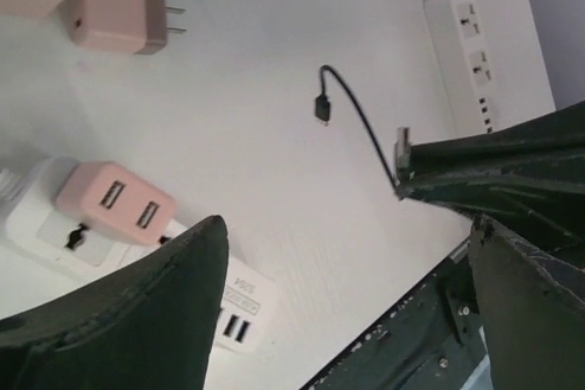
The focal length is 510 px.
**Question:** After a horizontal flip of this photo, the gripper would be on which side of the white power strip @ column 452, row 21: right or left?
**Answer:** right

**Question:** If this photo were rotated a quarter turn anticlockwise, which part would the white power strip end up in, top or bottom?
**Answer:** top

